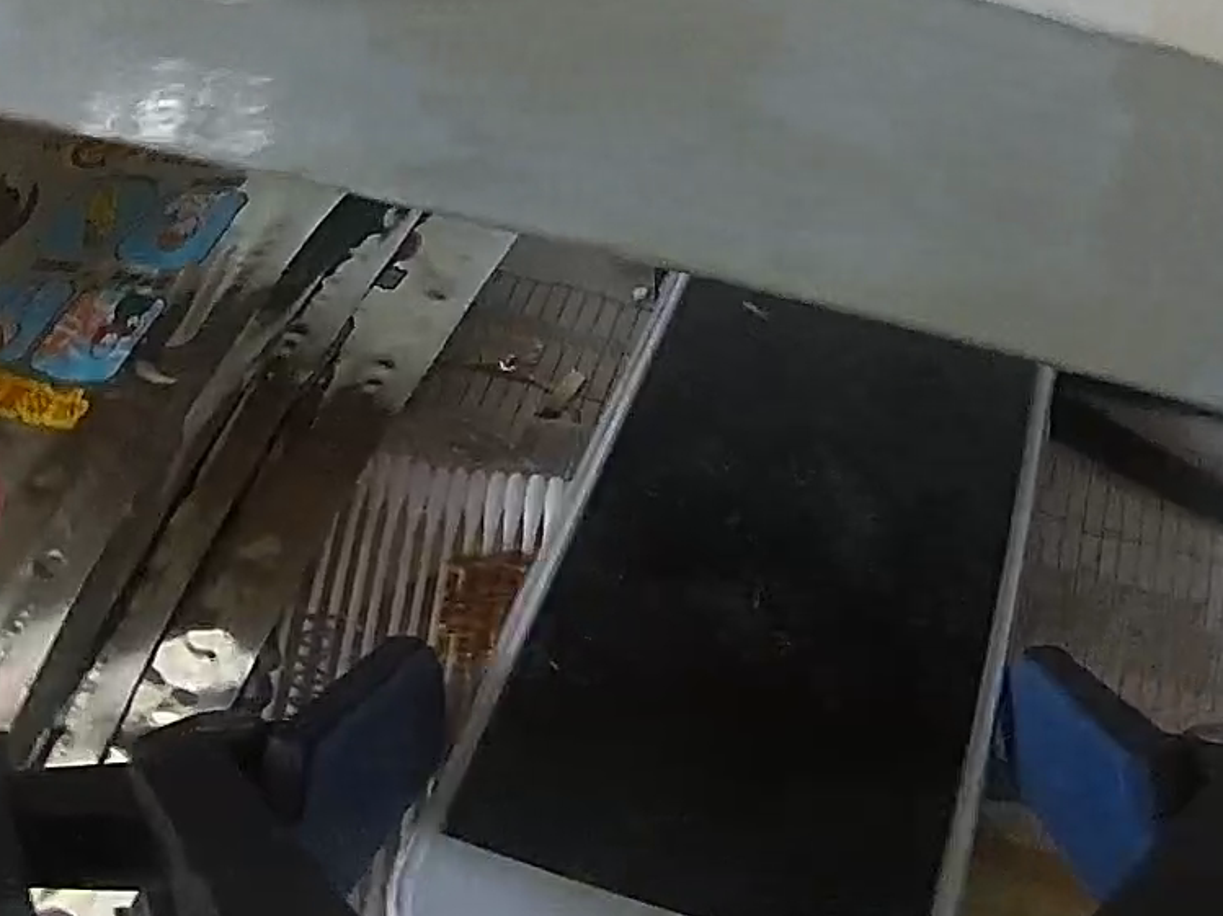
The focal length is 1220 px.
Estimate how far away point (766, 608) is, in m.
0.133
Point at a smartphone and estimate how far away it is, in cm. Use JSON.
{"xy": [711, 778], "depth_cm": 12.2}
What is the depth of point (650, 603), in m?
0.132
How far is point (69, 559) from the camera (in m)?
0.132
